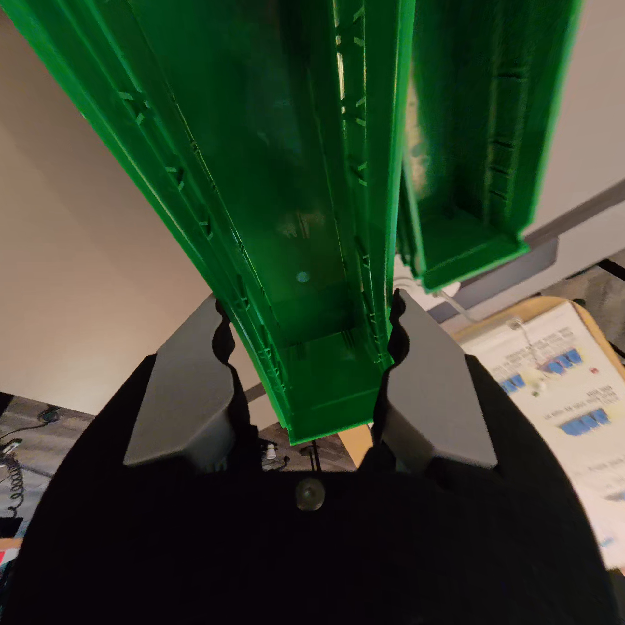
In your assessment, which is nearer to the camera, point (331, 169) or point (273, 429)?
point (331, 169)

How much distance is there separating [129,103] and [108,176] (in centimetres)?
25.1

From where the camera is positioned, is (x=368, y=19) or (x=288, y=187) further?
(x=288, y=187)

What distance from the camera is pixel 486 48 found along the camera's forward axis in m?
0.191

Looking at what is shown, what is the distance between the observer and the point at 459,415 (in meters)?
0.068

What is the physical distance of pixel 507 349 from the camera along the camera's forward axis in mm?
317

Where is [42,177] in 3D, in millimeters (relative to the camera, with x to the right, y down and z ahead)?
(-278, -139, 270)

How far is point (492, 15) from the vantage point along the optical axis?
0.176 m

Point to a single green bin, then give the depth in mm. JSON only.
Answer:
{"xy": [270, 169], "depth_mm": 176}

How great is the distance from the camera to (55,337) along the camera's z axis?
40.8 cm

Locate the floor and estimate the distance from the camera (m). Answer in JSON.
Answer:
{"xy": [38, 464], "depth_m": 2.150}

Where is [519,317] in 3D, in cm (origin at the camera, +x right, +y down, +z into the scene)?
(23.6, 0.6, 30.0)

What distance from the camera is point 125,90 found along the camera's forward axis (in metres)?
0.091

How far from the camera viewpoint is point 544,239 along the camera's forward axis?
0.462m

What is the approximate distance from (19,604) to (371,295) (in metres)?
0.171

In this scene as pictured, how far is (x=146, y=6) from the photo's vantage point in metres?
0.120

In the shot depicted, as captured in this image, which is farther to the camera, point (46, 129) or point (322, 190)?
point (46, 129)

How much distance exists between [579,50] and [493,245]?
24.0 centimetres

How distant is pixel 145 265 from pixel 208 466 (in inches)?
14.44
